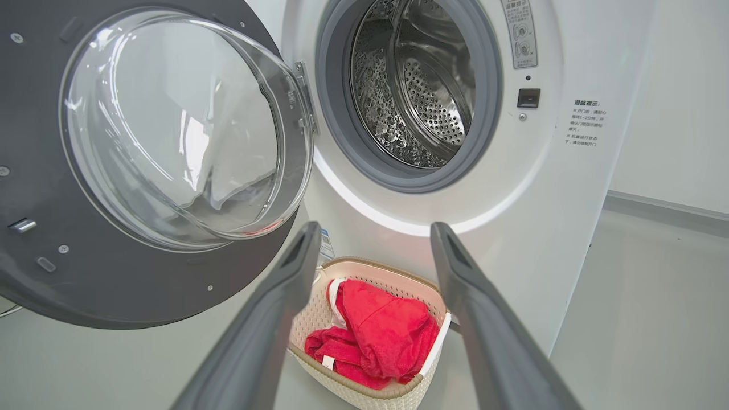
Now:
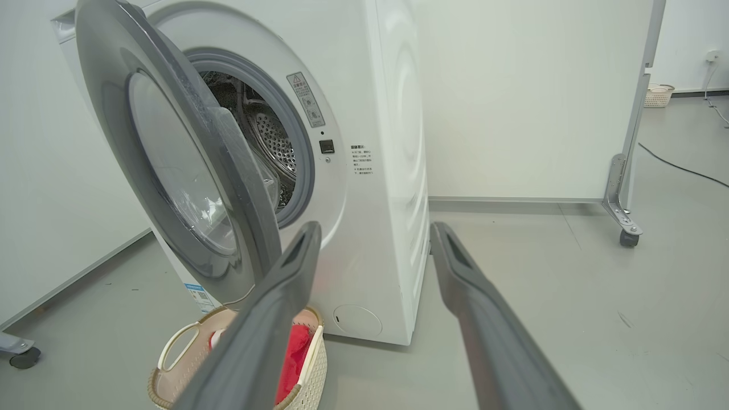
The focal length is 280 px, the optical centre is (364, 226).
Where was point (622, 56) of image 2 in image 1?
out of view
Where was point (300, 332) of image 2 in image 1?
[421, 310]
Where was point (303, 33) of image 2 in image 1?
out of view
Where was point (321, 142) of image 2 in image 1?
[522, 91]
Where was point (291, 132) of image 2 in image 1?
[481, 73]
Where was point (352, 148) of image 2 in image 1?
[576, 104]
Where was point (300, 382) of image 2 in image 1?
[423, 372]
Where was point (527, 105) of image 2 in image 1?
out of view
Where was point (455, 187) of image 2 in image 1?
[640, 175]
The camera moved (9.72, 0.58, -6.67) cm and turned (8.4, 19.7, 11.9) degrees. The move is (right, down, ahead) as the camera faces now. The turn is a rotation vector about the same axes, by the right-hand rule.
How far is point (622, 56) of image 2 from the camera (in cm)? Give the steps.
In image 1: out of view, so can't triangulate
Depth ≈ 70.2 cm
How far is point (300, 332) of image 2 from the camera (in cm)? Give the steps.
In image 1: (421, 310)
Lens distortion: small
Without the rotation = (421, 310) rotated by (-8.4, -19.7, -11.9) degrees = (346, 351)
Parallax in x = 346 − 300 = 46 px
Pixels from centre = 346 − 364 = -18 px
Depth = (focal length × move right − pixels from centre × move ahead) / parallax = (280 × 9.72 − (-18) × (-6.67)) / 46 = (2721.6 − 120.06) / 46 = 2601.54 / 46 = 56.6 cm
